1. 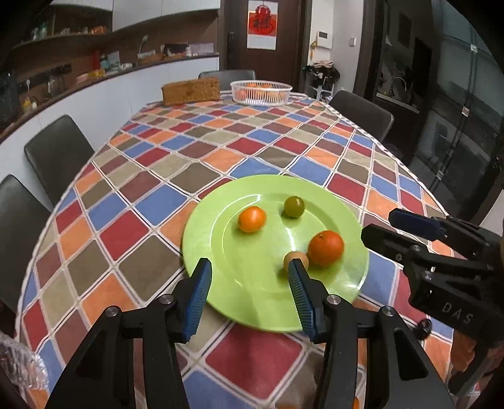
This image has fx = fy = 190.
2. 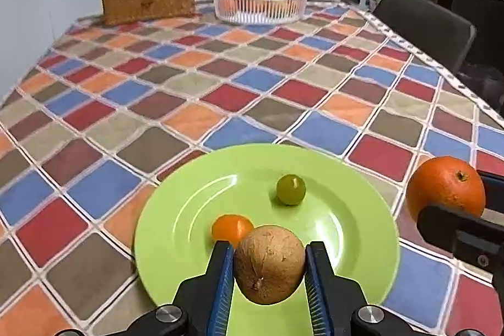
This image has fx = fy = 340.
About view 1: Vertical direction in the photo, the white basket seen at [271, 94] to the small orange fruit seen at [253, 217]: down.
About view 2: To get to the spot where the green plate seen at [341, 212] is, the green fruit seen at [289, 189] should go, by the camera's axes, 4.8 centimeters to the right, 2.1 centimeters down and 0.1 centimeters back.
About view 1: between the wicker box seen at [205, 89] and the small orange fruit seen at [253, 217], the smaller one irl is the small orange fruit.
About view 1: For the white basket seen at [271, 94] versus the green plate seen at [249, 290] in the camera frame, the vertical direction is up.
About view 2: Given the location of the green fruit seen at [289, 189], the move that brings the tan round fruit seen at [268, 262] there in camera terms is 1.9 centimeters to the right, 0.8 centimeters up and 20.1 centimeters forward.
